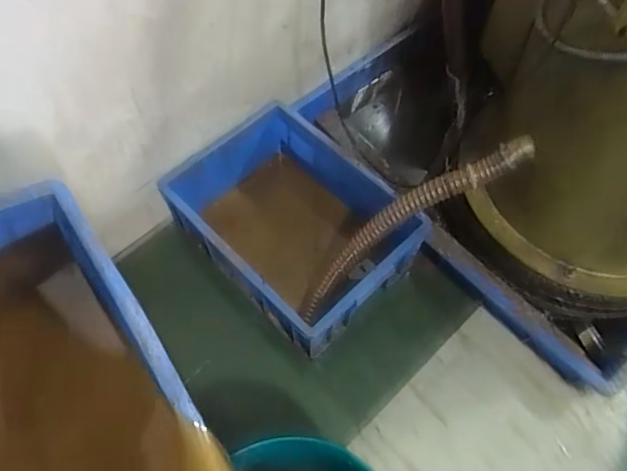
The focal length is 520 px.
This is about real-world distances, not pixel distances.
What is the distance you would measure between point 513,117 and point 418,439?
25.36 inches

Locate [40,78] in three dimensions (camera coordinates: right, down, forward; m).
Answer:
(-0.438, -0.252, 0.837)

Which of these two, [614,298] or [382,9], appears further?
[382,9]

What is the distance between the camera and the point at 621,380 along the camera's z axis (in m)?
1.00

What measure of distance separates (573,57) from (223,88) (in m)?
0.66

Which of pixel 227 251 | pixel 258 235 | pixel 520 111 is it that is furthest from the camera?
pixel 258 235

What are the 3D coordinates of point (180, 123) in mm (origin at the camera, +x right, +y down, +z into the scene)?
(-272, -230, 1068)

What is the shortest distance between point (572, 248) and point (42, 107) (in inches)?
38.64

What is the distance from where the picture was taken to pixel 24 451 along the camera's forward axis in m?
0.52

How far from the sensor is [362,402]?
1065 mm

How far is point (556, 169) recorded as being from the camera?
918 millimetres

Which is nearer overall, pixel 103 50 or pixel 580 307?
pixel 103 50

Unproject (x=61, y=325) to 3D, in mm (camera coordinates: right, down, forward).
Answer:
(-269, 96, 557)

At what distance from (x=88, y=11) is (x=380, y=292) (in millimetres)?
780

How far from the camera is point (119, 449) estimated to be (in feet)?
1.79

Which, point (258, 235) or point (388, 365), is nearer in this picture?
point (388, 365)

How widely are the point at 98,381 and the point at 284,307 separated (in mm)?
456

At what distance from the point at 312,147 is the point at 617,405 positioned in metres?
0.83

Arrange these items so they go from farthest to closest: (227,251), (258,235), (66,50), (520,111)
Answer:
(258,235) → (227,251) → (520,111) → (66,50)

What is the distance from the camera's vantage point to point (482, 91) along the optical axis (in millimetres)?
1189

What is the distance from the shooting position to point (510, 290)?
42.63 inches

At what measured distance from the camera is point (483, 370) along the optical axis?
1.09 meters

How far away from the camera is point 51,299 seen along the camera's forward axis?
0.56 metres
